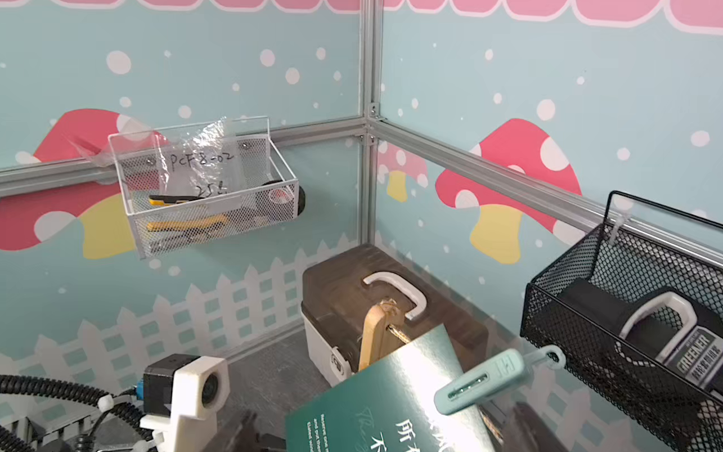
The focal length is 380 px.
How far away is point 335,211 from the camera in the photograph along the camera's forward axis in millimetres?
917

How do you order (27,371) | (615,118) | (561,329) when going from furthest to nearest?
1. (27,371)
2. (615,118)
3. (561,329)

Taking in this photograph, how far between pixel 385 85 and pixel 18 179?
2.068 feet

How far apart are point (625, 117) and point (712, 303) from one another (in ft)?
0.71

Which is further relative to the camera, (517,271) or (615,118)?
(517,271)

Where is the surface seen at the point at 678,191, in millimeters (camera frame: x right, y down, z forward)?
(367, -38, 422)

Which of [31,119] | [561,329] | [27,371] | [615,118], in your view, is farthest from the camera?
[27,371]

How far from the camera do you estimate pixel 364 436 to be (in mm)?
253

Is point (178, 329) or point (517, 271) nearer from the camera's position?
point (517, 271)

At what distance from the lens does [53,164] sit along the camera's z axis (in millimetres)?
573

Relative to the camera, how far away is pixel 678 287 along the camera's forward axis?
0.41 m

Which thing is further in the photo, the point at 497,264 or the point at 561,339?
the point at 497,264

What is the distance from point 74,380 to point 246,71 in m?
0.62

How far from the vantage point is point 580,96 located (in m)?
0.49

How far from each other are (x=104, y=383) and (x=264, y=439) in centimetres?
63.9

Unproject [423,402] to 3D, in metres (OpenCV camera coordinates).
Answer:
(0.040, 0.105, 0.241)

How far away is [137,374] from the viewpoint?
0.79 meters

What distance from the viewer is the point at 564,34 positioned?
48.9 cm

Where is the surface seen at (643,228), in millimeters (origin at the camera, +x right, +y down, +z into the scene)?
(335, 3, 434)

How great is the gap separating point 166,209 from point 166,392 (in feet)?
1.16

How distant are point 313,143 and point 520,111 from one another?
423 millimetres

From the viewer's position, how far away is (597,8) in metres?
0.45

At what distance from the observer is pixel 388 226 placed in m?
0.92
